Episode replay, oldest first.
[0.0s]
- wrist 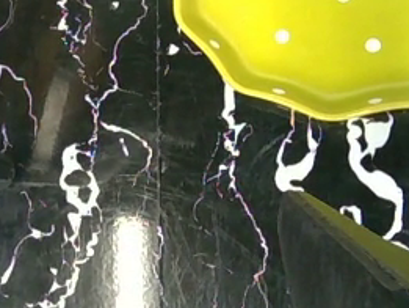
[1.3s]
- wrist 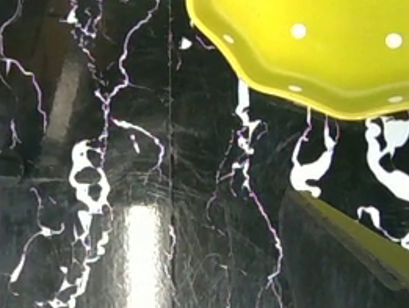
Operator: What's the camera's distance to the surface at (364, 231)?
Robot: Depth: 11.9 cm.
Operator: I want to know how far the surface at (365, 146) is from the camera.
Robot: 32.9 cm from the camera.
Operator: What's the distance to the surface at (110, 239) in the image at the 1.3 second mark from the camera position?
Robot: It's 35.9 cm away.
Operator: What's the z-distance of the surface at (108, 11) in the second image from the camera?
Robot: 36.9 cm or so.
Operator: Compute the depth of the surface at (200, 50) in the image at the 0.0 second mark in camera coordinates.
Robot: I'd estimate 36.2 cm.
